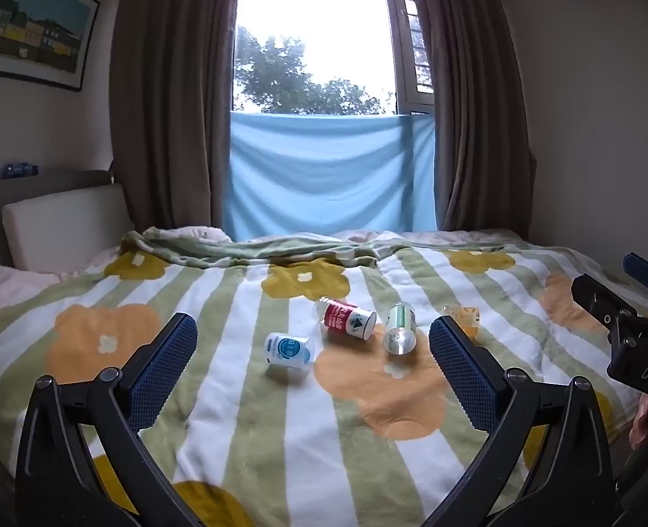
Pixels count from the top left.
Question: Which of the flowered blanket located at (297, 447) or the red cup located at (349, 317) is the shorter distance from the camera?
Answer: the flowered blanket

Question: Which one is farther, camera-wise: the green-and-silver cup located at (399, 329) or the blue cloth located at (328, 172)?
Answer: the blue cloth

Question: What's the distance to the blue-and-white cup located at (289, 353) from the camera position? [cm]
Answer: roughly 42.9 cm

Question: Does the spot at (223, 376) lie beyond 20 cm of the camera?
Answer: yes

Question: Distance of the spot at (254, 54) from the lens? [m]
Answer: roughly 1.047 m

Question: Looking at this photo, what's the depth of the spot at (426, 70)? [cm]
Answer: roughly 113.8 cm

